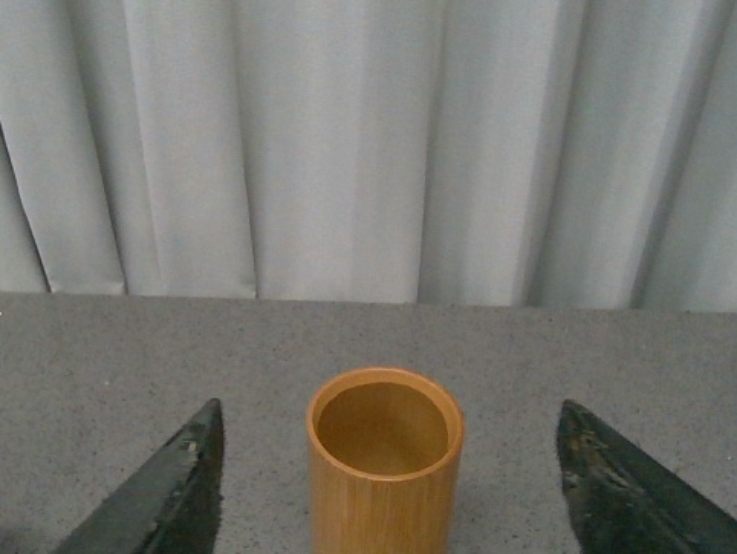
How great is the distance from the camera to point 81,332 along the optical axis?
574mm

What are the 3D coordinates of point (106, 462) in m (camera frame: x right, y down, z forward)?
(-0.195, 0.138, 0.439)

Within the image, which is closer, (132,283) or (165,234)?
(165,234)

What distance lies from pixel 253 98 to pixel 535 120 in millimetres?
259

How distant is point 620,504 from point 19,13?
558mm

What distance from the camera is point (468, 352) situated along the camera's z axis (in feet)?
1.880

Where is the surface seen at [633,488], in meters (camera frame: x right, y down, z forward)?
(0.034, 0.027, 0.079)

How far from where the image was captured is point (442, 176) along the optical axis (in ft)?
2.029

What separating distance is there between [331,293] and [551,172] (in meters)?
0.253

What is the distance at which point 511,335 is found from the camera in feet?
1.968

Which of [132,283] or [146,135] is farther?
[132,283]

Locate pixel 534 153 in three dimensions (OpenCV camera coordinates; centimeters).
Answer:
(15.3, -11.4, 57.3)

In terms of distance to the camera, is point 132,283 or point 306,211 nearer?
point 306,211

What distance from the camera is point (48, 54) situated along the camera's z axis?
49.6 cm

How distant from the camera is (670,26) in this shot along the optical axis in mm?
531

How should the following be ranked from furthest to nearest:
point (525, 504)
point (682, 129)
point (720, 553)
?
1. point (682, 129)
2. point (525, 504)
3. point (720, 553)

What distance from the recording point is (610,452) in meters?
0.086

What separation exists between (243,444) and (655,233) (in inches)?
18.84

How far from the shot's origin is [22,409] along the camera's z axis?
0.483m

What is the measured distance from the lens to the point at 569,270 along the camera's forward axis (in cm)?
68.0

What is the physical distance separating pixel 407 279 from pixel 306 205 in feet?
0.429

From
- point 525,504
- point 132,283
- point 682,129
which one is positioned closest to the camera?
point 525,504

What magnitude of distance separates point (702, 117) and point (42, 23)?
613 mm
